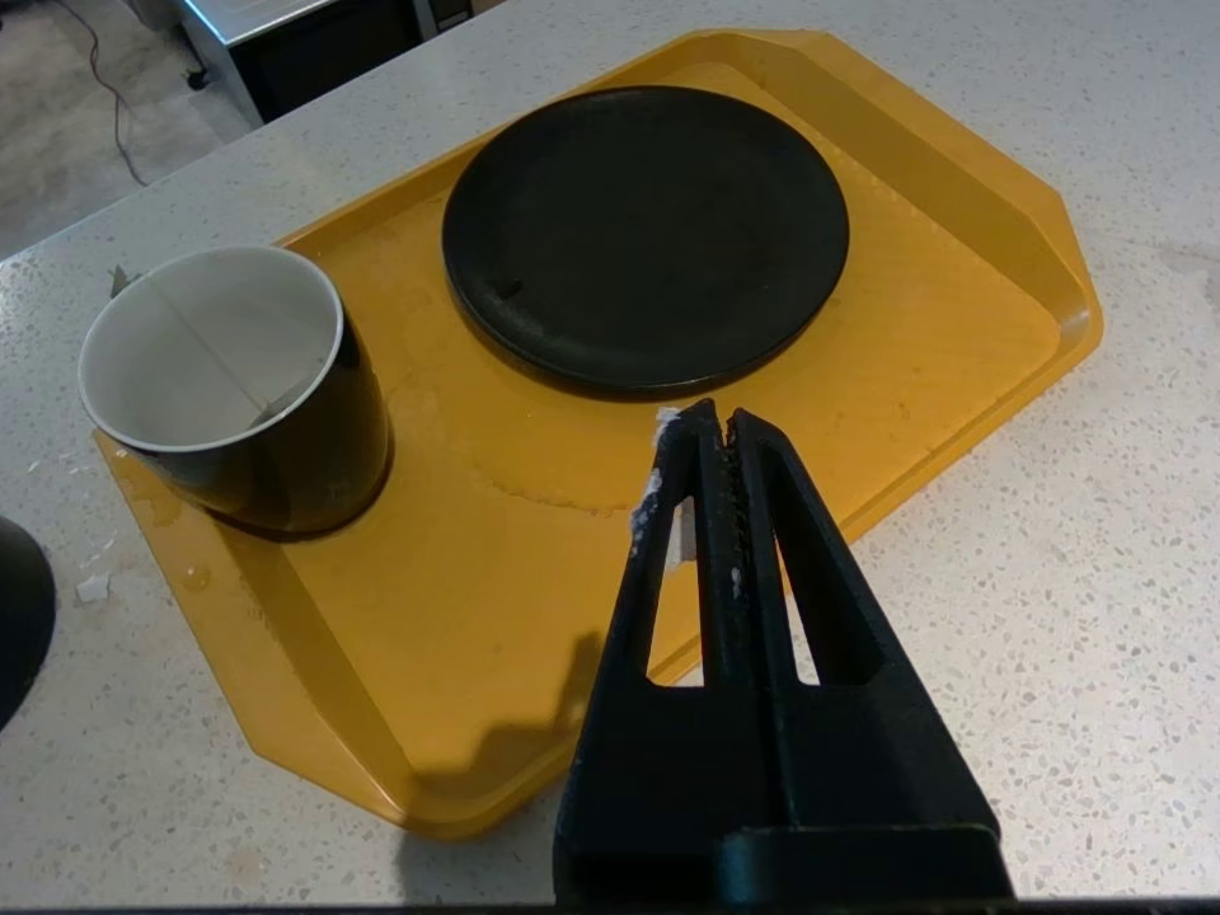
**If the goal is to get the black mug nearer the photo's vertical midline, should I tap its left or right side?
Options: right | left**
left

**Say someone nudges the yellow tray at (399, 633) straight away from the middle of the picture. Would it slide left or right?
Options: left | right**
left

